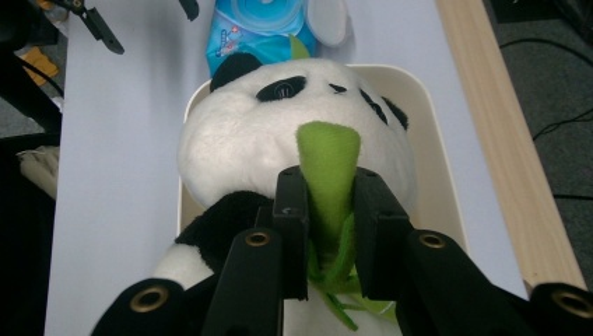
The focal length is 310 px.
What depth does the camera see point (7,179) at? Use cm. The z-distance from the camera to point (7,179) is 42.4cm.
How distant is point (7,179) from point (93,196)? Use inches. The distance of point (93,196) from point (7,179) is about 7.5in.
